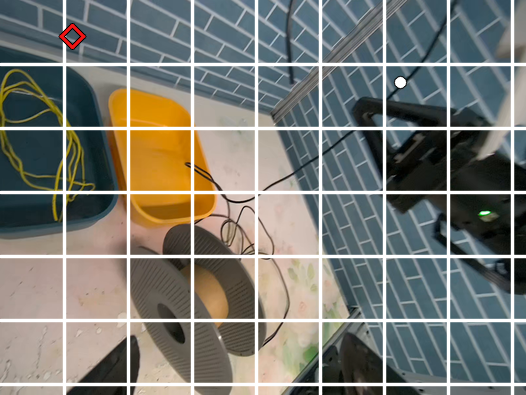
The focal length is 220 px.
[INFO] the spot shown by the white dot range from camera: 0.672 metres
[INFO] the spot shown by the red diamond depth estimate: 0.409 metres
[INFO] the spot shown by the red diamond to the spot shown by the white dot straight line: 0.779 metres
